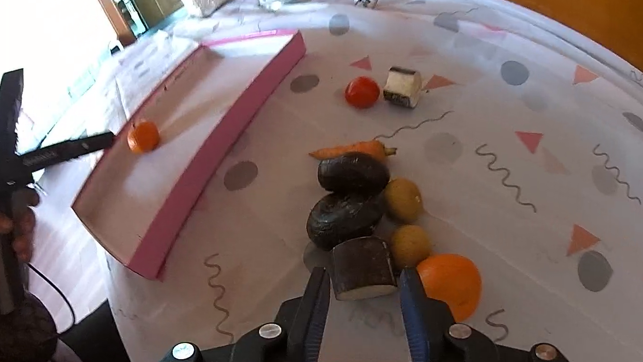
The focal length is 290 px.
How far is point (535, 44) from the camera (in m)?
0.232
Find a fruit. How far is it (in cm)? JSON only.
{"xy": [450, 278], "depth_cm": 13.6}
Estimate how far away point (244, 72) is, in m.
0.316
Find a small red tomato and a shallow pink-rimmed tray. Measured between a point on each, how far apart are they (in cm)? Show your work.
Small red tomato: at (363, 92), depth ~ 24.0 cm
Shallow pink-rimmed tray: at (134, 203), depth ~ 23.1 cm
Difference across the image ~ 25.3 cm
Depth difference = 24.0 - 23.1 = 0.9 cm
Straight-line distance = sqrt(difference across the image**2 + depth difference**2) = sqrt(25.3**2 + 0.9**2) = 25.3 cm
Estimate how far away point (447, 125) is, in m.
0.234
